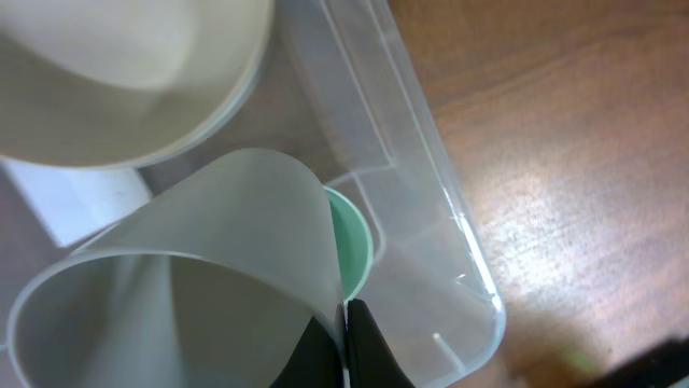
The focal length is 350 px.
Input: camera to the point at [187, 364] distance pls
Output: approximately 0.121 m
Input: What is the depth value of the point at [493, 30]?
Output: approximately 0.289 m
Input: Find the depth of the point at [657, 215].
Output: approximately 0.340 m
